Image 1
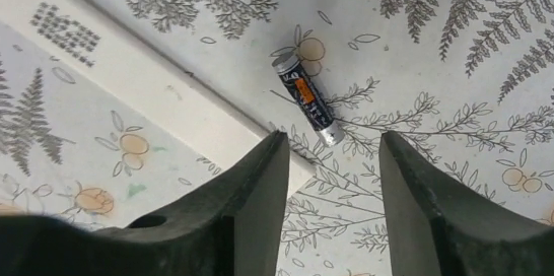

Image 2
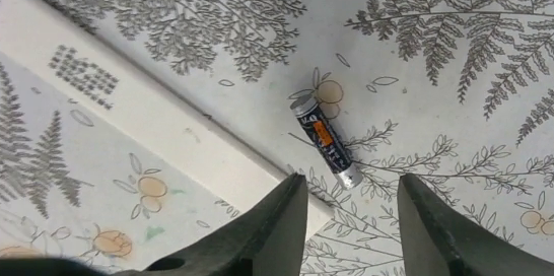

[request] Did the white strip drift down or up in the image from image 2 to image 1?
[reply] up
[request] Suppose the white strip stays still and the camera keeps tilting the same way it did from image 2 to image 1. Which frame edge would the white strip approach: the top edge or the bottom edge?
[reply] the top edge
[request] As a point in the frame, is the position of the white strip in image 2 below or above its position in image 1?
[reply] below
